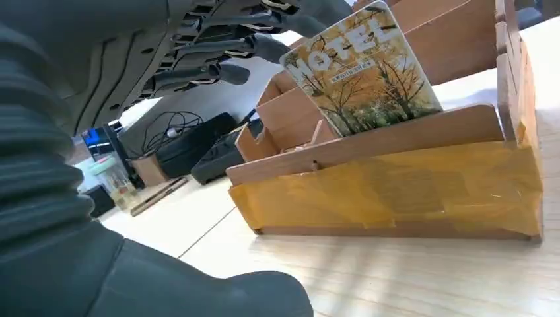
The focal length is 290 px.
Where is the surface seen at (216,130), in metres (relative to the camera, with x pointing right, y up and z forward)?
(-0.176, 0.086, 0.813)

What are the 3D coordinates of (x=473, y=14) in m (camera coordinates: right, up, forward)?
(0.108, 0.081, 0.158)

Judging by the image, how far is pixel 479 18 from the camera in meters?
0.16

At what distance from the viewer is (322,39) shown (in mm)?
116

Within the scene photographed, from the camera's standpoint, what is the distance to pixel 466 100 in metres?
0.13

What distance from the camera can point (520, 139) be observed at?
108 millimetres

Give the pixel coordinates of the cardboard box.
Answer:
[396,191]

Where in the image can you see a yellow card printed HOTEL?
(360, 73)

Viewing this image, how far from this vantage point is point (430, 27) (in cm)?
17.0

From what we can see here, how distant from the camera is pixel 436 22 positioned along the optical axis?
168mm

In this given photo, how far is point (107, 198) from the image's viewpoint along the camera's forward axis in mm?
1006

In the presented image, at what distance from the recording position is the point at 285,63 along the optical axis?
131mm
